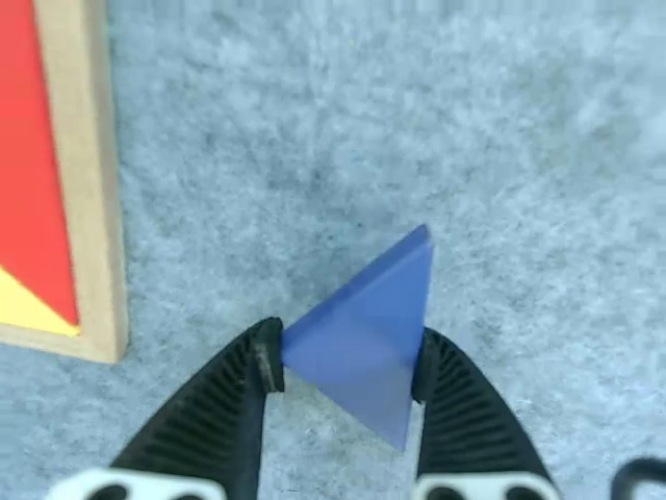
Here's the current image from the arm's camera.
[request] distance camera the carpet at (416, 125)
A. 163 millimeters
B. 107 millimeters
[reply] B.
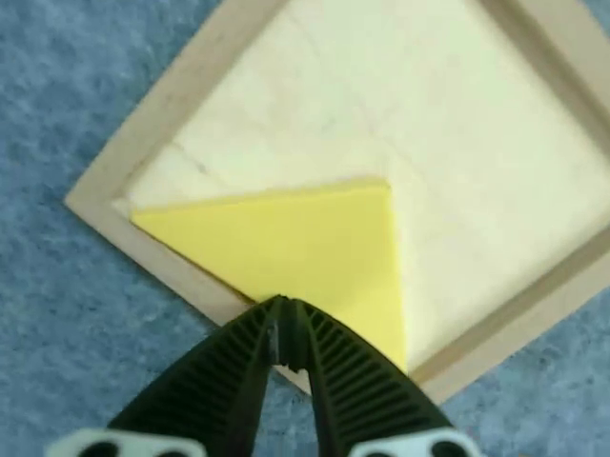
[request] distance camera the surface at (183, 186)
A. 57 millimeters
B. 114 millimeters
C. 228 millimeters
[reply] B.
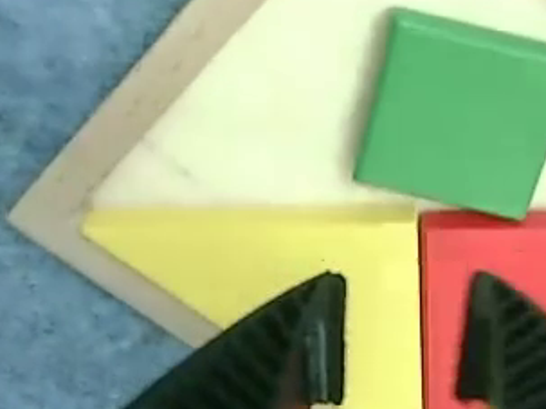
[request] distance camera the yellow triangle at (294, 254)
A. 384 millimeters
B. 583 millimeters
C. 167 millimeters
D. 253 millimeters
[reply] C.
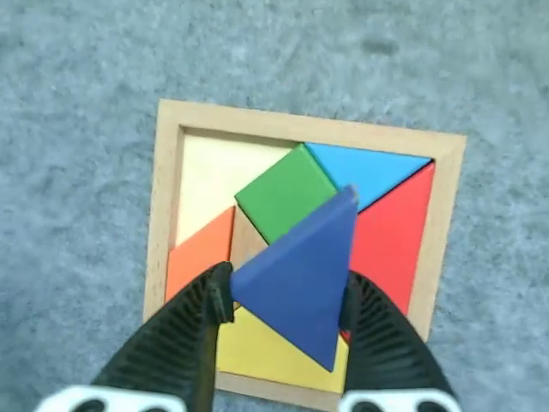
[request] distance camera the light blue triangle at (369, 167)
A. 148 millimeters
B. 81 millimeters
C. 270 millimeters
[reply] A.
